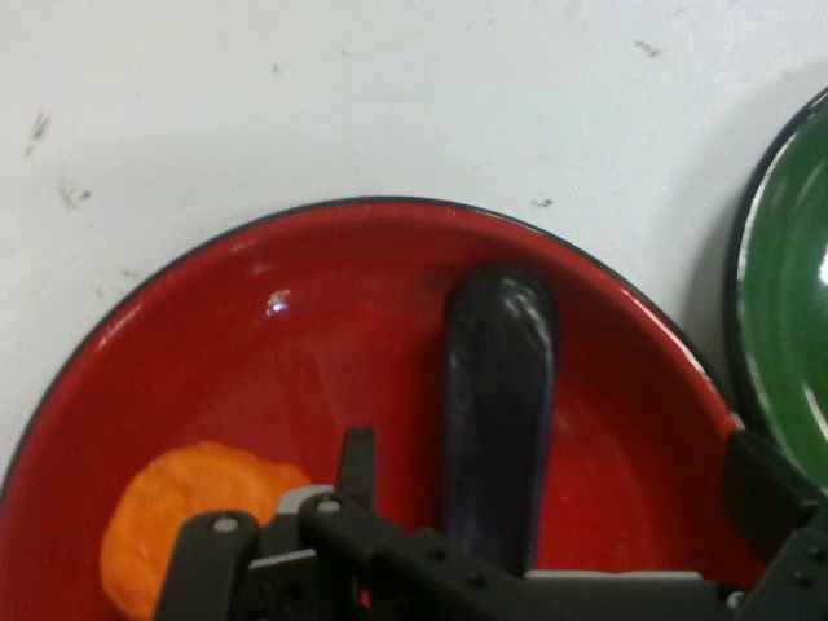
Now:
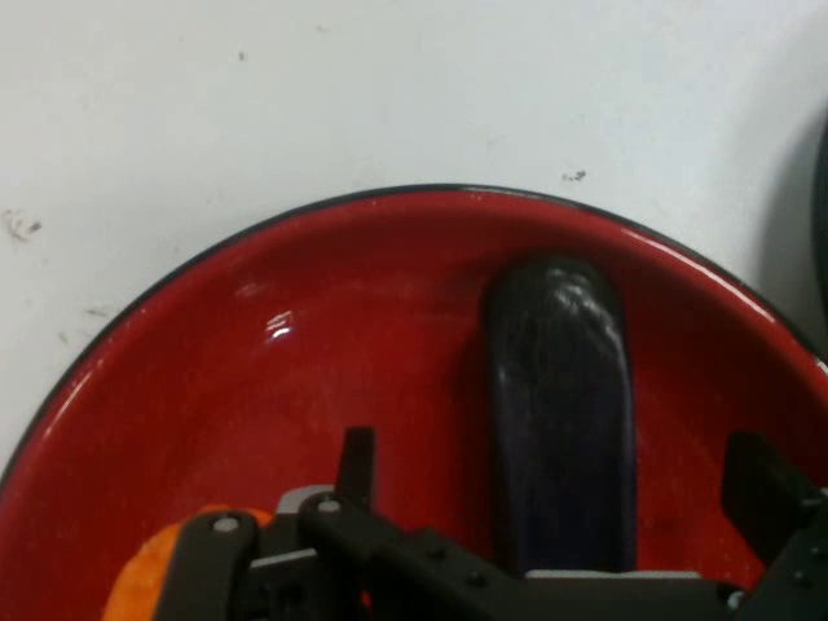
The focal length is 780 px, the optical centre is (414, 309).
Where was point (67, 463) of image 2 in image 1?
[94, 394]
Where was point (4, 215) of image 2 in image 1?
[60, 182]
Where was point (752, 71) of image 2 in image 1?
[704, 129]
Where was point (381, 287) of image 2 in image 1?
[367, 279]
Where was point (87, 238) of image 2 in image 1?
[127, 211]
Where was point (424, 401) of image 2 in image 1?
[392, 378]
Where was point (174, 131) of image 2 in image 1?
[209, 127]
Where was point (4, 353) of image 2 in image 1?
[48, 300]
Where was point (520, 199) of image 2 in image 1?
[488, 219]
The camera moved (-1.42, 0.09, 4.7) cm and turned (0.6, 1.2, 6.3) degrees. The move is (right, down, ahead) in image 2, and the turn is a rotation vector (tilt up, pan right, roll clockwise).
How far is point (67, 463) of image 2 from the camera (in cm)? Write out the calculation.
Same point in image 1: (94, 394)
Lens distortion: small
Without the rotation = (94, 394) rotated by (-0.6, -1.2, -6.3) degrees = (86, 439)
Disparity in y = 439 - 463 = -24 px
Pixels from centre = 439 - 309 = 130 px
Depth = (focal length * move down - pixels from centre * move ahead) / disparity = (780 * 0.09 - 130 * 4.7) / (-24) = (70.2 - 611) / (-24) = -540.8 / (-24) = 22.5 cm
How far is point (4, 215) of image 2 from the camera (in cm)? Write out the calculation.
Same point in image 1: (60, 182)
Lens distortion: small
Without the rotation = (60, 182) rotated by (-0.6, -1.2, -6.3) degrees = (29, 230)
Disparity in x = 29 - 4 = 25 px
Pixels from centre = 29 - 414 = -385 px
Depth = (focal length * move right - pixels from centre * move ahead) / disparity = (780 * (-1.42) - (-385) * 4.7) / 25 = (-1107.6 - (-1809.5)) / 25 = 701.9 / 25 = 28.1 cm
